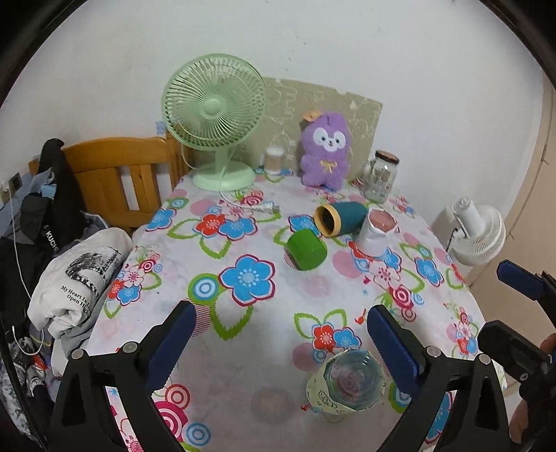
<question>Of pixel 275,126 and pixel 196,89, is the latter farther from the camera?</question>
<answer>No</answer>
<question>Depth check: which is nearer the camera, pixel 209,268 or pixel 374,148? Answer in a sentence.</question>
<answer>That would be pixel 209,268.</answer>
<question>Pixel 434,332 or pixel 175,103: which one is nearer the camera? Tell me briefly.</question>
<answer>Should be pixel 434,332.</answer>
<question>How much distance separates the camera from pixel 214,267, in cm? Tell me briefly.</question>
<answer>Depth: 32.7 cm.</answer>
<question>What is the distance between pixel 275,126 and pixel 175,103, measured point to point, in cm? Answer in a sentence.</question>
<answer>I'd say 31.9 cm.</answer>
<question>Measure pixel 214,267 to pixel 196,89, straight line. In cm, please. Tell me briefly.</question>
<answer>Around 33.6 cm, point to point.</answer>
